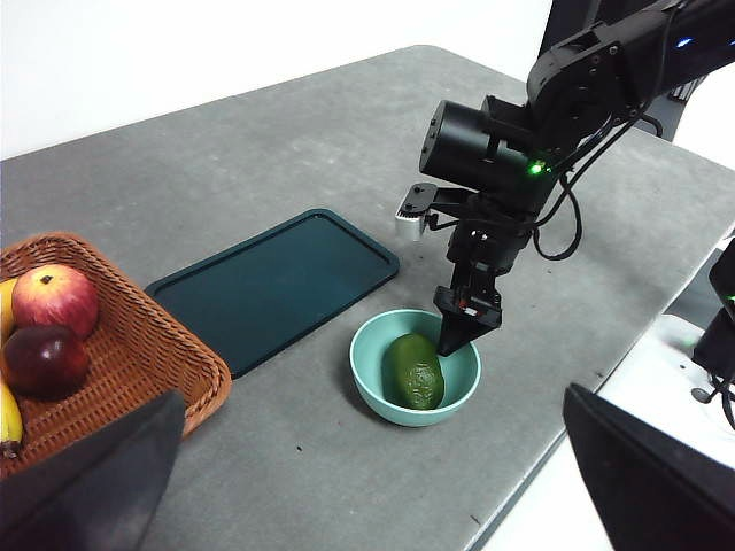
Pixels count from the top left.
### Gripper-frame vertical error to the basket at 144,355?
Down 17 cm.

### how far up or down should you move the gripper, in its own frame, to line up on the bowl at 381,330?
Down 16 cm.

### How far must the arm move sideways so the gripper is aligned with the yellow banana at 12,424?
Left 29 cm.

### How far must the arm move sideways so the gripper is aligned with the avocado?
Right 4 cm.

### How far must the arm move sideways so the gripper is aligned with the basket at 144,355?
Left 22 cm.

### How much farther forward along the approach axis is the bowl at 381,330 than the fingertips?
36 cm.

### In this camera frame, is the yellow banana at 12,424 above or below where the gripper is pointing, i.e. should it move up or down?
Down.

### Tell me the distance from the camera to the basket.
49 cm.

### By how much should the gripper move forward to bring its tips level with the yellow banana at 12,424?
24 cm.

